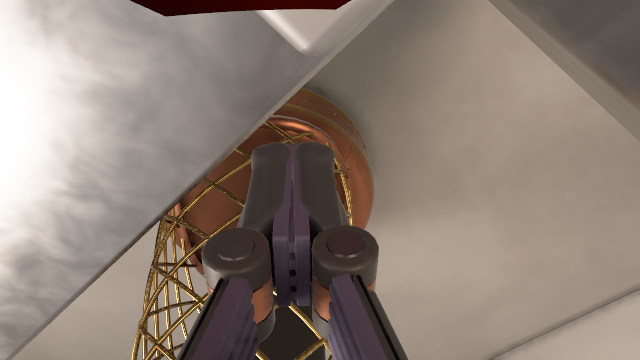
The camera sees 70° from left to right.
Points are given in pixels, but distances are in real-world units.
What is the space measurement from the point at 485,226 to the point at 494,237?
0.216 ft

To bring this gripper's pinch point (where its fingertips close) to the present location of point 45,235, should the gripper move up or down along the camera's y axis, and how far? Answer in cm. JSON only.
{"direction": "down", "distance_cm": 5.1}

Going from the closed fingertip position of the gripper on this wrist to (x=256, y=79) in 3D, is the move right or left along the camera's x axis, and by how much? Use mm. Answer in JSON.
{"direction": "left", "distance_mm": 44}

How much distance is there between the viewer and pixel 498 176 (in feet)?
4.407

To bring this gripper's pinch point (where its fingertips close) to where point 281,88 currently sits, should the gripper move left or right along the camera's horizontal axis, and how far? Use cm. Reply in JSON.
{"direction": "left", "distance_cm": 2.4}

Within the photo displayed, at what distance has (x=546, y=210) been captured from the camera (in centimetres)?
143.5

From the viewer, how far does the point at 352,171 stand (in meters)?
1.070

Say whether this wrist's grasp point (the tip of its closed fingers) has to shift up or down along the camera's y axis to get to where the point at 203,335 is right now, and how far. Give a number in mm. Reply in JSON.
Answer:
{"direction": "down", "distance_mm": 22}

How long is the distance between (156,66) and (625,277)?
6.044 feet

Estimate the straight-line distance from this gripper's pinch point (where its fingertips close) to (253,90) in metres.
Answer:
0.259

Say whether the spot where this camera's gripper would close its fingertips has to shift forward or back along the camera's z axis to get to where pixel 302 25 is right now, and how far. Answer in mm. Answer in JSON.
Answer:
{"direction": "forward", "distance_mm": 79}

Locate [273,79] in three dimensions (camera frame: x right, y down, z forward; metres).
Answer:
(-0.038, -0.082, 0.372)

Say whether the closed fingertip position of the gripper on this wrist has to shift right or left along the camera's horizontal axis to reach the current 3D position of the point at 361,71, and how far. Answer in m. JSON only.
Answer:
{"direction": "right", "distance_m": 0.110}

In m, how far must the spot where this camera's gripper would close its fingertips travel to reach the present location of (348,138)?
0.942

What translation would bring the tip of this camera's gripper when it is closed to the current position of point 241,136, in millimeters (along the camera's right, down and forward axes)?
(-62, -45, 269)

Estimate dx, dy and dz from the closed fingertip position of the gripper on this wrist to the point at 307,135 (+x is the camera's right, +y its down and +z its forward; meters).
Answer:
(-0.019, -0.100, 0.827)

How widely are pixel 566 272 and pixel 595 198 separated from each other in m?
0.346

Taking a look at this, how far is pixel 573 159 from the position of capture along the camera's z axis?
1315 mm

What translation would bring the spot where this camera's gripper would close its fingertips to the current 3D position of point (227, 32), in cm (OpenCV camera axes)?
(-6.2, -11.8, 21.1)

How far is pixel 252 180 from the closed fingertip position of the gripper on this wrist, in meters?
0.017
